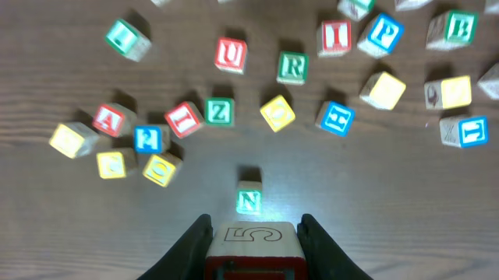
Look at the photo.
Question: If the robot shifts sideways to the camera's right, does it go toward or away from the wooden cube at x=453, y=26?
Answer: Toward

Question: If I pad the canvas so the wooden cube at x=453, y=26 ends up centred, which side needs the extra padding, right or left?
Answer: Right

